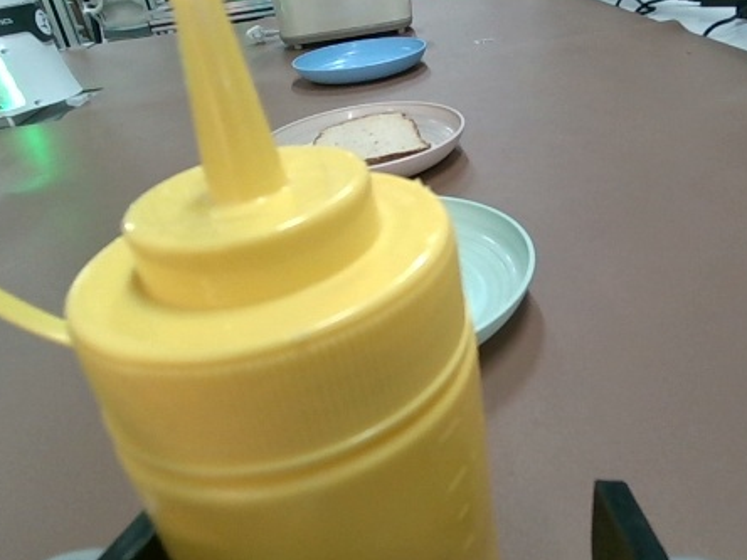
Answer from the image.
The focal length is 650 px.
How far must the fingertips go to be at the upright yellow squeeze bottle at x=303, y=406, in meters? 0.095
